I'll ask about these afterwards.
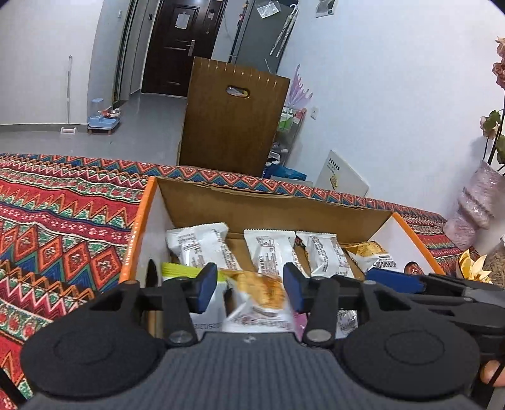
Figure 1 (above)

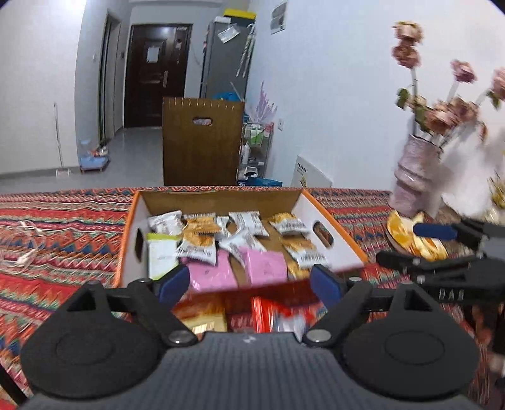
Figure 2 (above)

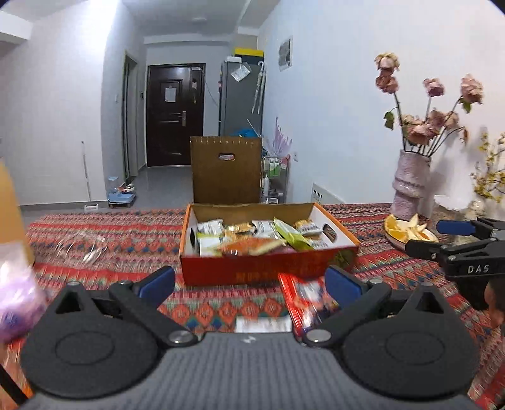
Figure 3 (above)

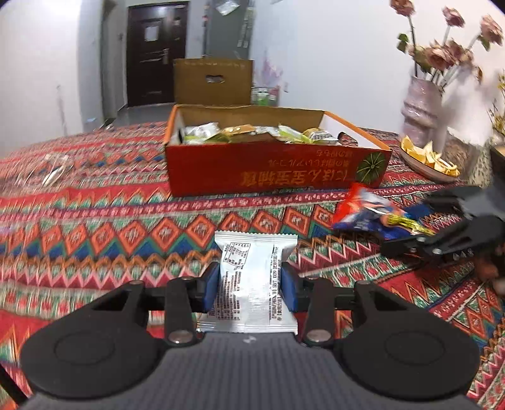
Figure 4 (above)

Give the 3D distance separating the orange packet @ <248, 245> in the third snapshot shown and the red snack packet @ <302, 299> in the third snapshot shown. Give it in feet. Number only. 0.5
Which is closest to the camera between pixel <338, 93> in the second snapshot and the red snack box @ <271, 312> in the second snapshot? red snack box @ <271, 312> in the second snapshot
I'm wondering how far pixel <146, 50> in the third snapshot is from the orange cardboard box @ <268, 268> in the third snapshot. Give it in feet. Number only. 16.4
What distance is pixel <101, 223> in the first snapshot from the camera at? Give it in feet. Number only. 0.8
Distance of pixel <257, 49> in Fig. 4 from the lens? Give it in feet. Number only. 7.3
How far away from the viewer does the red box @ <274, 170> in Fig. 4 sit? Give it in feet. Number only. 0.9
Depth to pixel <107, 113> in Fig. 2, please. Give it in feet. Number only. 9.9
